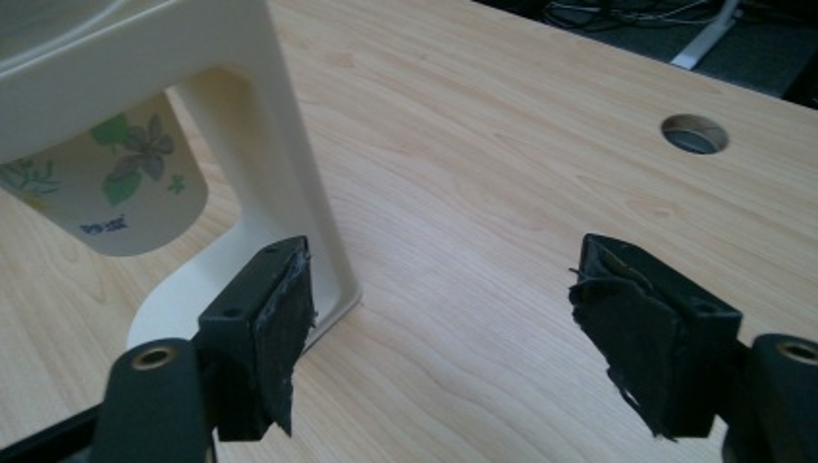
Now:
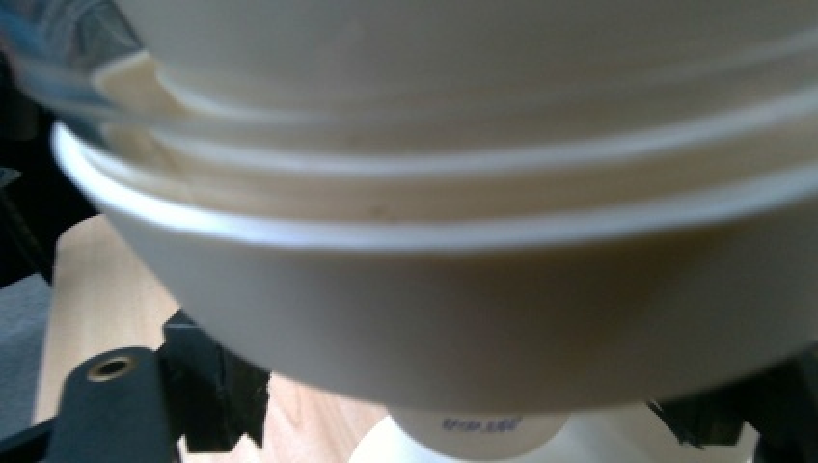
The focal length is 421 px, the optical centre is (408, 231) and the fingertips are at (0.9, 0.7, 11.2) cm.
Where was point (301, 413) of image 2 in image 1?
[103, 291]
